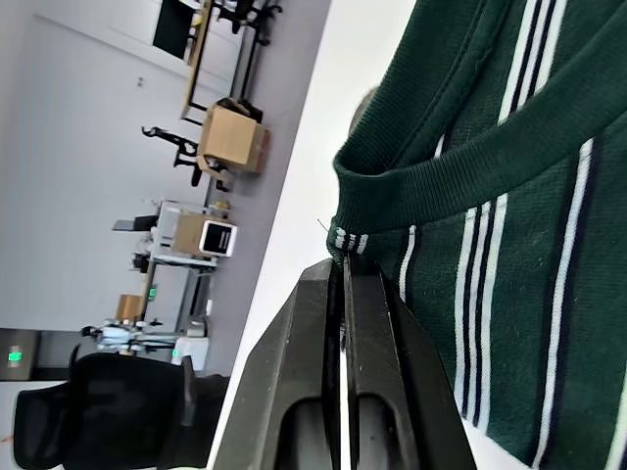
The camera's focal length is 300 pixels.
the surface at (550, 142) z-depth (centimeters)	8
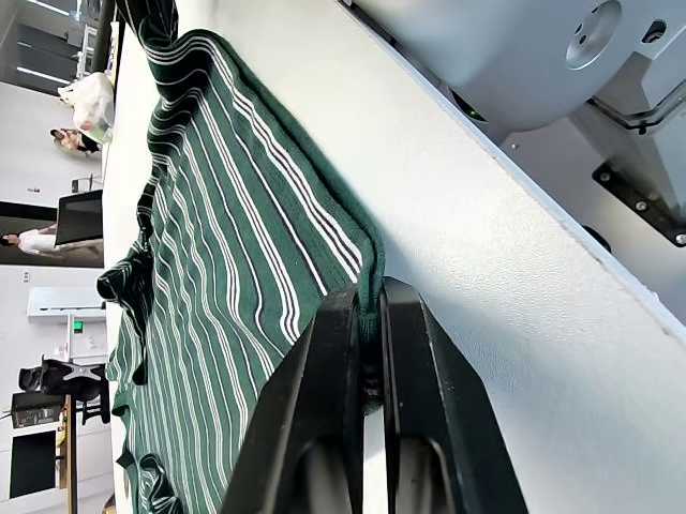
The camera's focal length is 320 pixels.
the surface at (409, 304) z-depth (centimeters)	8
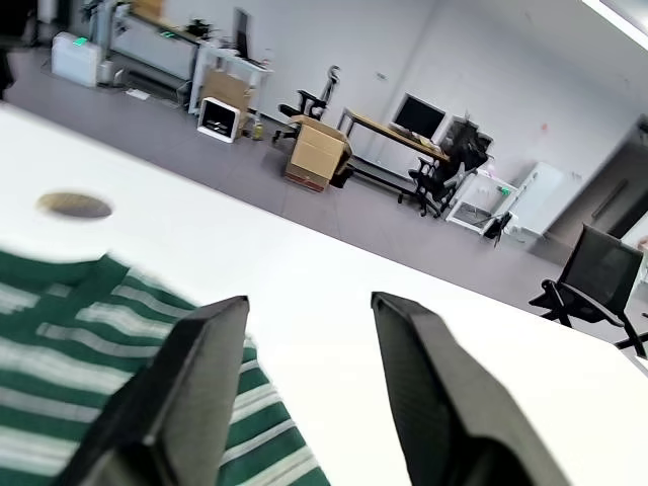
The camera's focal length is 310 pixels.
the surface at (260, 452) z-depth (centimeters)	19
